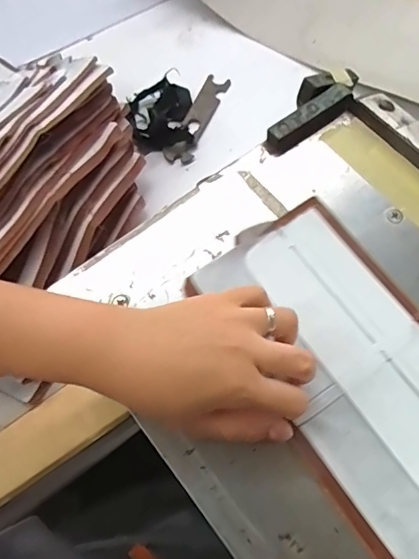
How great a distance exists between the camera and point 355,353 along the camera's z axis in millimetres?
313

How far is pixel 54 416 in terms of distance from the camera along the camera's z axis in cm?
43.2

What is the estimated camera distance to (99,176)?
47.3cm

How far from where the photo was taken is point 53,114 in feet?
1.514

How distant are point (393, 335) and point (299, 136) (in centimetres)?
17.4

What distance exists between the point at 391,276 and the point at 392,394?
0.084 m

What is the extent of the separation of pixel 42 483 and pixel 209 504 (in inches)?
10.85

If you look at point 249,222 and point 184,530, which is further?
point 184,530

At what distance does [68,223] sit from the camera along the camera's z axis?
0.443 metres

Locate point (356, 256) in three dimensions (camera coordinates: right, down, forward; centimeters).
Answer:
(10.7, -1.7, 34.1)

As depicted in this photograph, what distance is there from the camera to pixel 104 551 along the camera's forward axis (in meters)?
0.413

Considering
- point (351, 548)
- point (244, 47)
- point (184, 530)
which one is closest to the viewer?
point (351, 548)

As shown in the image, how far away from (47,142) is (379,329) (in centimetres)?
33.8

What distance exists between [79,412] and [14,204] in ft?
0.628

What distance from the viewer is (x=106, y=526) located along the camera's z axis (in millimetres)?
460

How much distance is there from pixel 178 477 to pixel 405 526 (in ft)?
0.441

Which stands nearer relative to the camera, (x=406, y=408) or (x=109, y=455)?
(x=406, y=408)

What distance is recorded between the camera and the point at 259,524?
279mm

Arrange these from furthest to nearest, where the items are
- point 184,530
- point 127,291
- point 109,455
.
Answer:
point 109,455
point 184,530
point 127,291

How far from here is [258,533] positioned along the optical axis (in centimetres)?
27.7

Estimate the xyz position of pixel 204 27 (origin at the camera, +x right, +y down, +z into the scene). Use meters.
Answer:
(-0.006, -0.338, 0.635)

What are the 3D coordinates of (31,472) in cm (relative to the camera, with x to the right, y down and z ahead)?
(-15.0, 16.3, 41.3)

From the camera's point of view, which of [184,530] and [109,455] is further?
[109,455]
